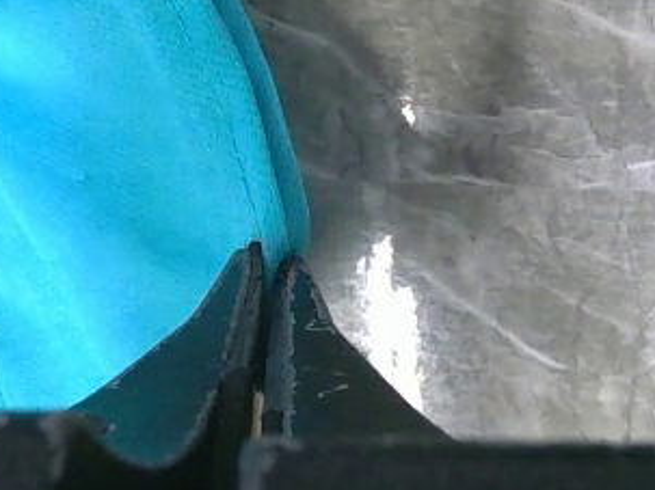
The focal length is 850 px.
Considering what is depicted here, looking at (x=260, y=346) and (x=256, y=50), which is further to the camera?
(x=256, y=50)

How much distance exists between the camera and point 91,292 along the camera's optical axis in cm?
19.5

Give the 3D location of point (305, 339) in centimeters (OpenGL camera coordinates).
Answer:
(-0.3, -1.1, -10.3)

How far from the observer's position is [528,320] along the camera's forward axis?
191 mm

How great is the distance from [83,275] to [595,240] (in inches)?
4.50

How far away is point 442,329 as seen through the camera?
0.645ft

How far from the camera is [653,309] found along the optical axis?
0.599ft

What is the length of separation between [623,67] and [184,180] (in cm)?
9.5

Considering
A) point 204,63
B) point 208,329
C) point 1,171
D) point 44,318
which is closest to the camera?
point 208,329

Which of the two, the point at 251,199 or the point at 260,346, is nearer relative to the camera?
the point at 260,346

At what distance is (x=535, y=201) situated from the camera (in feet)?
0.60

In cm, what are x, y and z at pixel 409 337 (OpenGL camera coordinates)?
(1.9, -2.1, -20.0)

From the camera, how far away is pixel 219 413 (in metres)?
0.08

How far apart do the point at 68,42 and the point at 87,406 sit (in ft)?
0.40

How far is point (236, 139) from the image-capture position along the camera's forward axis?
17.7 centimetres

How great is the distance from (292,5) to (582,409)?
0.11m

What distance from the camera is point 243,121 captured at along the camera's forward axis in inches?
6.88

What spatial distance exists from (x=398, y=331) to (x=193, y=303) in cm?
4.8

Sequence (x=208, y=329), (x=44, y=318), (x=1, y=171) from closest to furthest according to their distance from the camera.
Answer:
(x=208, y=329), (x=1, y=171), (x=44, y=318)

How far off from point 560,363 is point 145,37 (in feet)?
0.38

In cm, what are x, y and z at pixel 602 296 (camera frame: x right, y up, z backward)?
(5.9, -1.1, -18.5)

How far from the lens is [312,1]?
185 millimetres

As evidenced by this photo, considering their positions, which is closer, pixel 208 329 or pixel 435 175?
pixel 208 329
